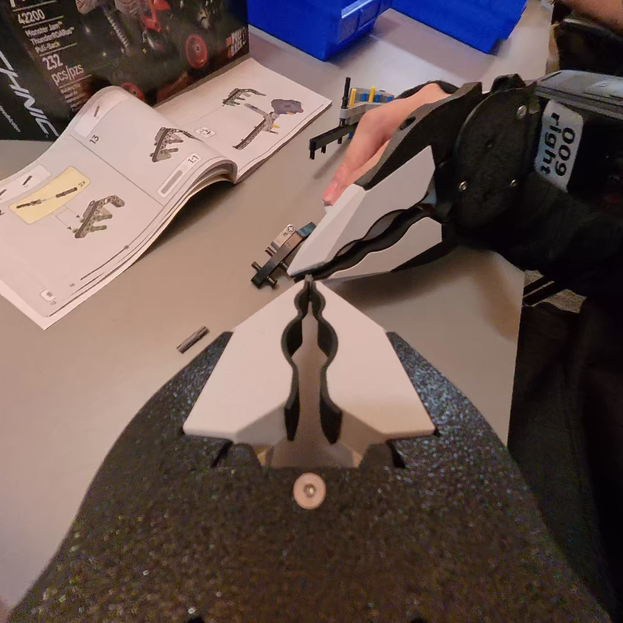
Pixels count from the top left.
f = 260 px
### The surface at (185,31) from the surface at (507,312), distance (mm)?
429

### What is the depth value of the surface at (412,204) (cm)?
15.3

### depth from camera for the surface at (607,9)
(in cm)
63.6

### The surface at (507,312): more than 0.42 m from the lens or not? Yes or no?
no

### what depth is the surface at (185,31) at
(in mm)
270

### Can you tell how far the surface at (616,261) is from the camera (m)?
0.247

